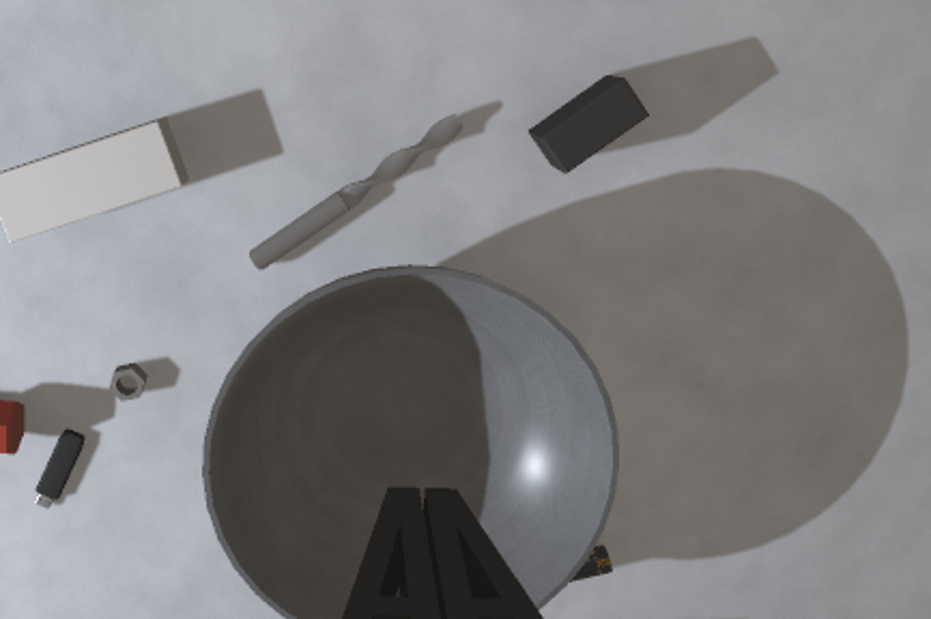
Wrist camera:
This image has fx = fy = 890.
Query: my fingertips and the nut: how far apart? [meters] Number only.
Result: 0.345
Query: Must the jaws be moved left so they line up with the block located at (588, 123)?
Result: No.
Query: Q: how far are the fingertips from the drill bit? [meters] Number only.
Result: 0.302
